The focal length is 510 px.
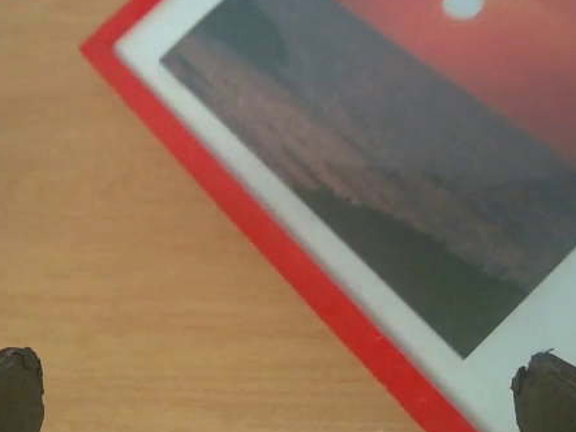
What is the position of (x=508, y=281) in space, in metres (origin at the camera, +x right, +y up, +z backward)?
(0.121, -0.035, -0.283)

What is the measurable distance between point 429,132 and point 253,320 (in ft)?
0.529

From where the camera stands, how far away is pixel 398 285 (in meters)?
0.298

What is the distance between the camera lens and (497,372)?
270mm

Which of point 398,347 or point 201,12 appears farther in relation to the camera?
point 201,12

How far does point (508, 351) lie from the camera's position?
0.272 metres

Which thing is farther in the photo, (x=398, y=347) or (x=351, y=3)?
(x=351, y=3)

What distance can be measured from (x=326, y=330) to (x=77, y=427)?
17.4 centimetres

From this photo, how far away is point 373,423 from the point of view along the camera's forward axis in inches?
11.29

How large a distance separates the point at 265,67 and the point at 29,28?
0.842ft

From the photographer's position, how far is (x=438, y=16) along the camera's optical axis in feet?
1.142

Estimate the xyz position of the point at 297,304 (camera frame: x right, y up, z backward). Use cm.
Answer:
(0.6, -5.4, -31.8)

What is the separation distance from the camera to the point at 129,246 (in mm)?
362

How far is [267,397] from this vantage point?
0.306 meters

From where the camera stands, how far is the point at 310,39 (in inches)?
14.49

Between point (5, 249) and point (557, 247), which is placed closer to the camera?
point (557, 247)

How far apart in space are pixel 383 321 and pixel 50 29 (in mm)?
395

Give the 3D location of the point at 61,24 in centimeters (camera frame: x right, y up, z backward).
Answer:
(-20.8, 17.6, -45.7)

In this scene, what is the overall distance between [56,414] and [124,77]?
25.3 cm

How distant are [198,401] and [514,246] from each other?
0.206 metres

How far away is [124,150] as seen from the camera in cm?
39.1
